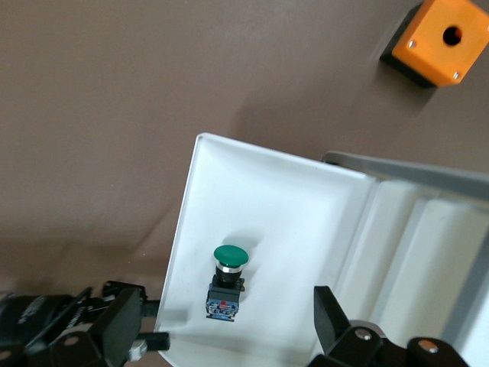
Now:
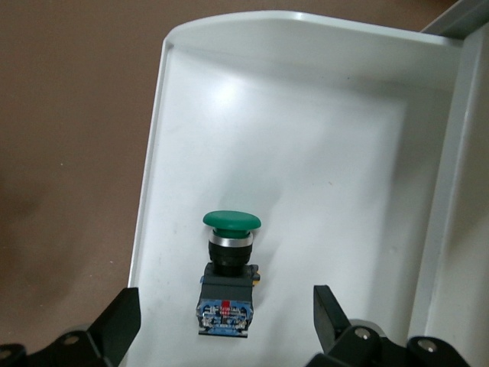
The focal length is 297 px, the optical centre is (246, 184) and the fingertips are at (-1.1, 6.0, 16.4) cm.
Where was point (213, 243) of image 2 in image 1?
[218, 268]
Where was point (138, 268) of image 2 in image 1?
[170, 274]
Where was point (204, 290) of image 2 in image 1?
[211, 294]
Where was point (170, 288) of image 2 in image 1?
[189, 286]
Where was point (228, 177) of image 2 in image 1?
[231, 224]
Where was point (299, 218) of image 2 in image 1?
[273, 252]
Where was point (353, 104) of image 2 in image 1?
[315, 187]
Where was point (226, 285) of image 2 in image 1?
[224, 293]
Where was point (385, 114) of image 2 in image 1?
[335, 195]
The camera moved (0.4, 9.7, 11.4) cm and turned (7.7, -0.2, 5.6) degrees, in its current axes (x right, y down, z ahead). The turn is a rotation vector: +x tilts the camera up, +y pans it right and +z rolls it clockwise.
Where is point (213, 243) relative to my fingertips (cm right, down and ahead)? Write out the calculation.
Match in image 1: (218, 268)
Lens distortion: small
Corrected for the turn = (218, 268) rotated by (-7.7, 0.2, -5.6) degrees = (228, 315)
Parallax in y = 315 − 243 = 72 px
Pixels from centre = 315 − 184 = 131 px
Depth = (focal length × move down − pixels from centre × move ahead) ÷ parallax = (297 × 9.7 − 131 × 11.4) ÷ 72 = (2880.9 − 1493.4) ÷ 72 = 1387.5 ÷ 72 = 19.3 cm
Right of the camera = (x − centre x) × depth ÷ focal length = (213 − 246) × 19.3 ÷ 297 = -2.1 cm
Down from the camera = (y − centre y) × depth ÷ focal length = (243 − 184) × 19.3 ÷ 297 = 3.8 cm
Offset = (right, down, depth) − fingertips = (-2.1, 3.8, 19.3) − (-1.1, 6.0, 16.4) = (-1.0, -2.2, 2.9) cm
Between the fingers? no
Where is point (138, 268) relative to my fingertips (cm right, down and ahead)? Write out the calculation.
Match in image 1: (170, 274)
Lens distortion: small
Corrected for the turn = (170, 274) rotated by (-7.7, 0.2, -5.6) degrees = (179, 327)
Parallax in y = 327 − 268 = 59 px
Pixels from centre = 327 − 184 = 143 px
Depth = (focal length × move down − pixels from centre × move ahead) ÷ parallax = (297 × 9.7 − 143 × 11.4) ÷ 59 = (2880.9 − 1630.2) ÷ 59 = 1250.7 ÷ 59 = 21.2 cm
Right of the camera = (x − centre x) × depth ÷ focal length = (138 − 246) × 21.2 ÷ 297 = -7.7 cm
Down from the camera = (y − centre y) × depth ÷ focal length = (268 − 184) × 21.2 ÷ 297 = 6.0 cm
Offset = (right, down, depth) − fingertips = (-7.7, 6.0, 21.2) − (-1.1, 6.0, 16.4) = (-6.6, 0.0, 4.8) cm
Between the fingers? no
